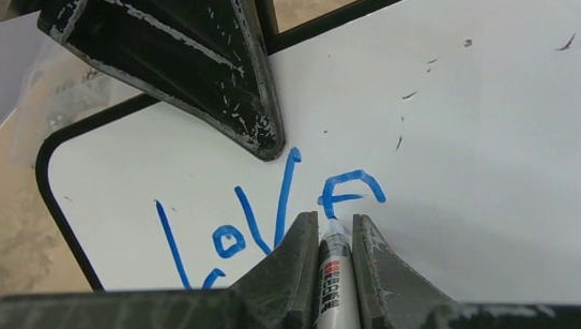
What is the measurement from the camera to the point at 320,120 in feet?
0.55

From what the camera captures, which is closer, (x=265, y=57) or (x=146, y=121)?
(x=265, y=57)

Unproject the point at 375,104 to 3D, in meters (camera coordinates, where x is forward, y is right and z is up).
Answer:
(0.159, 0.030, 0.021)

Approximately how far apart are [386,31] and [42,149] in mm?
160

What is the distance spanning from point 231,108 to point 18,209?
0.49m

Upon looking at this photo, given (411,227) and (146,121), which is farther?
(146,121)

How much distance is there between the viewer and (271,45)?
16.6 centimetres

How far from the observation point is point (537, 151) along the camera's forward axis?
0.14 metres

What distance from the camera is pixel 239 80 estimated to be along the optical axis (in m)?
0.16

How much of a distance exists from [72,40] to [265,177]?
0.08 m

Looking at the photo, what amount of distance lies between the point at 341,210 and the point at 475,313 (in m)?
0.14

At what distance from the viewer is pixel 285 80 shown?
0.17 m

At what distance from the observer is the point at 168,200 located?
0.20 m

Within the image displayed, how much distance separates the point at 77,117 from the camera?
0.55 m

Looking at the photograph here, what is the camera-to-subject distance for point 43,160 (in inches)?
8.58

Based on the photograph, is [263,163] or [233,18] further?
[263,163]

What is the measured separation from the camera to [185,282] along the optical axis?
8.15 inches

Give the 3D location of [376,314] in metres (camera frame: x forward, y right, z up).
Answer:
(0.075, 0.014, -0.024)

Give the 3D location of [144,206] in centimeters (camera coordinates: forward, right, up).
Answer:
(20.8, -6.1, -1.8)

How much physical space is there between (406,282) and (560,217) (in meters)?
0.09

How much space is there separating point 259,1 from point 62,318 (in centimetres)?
14.1
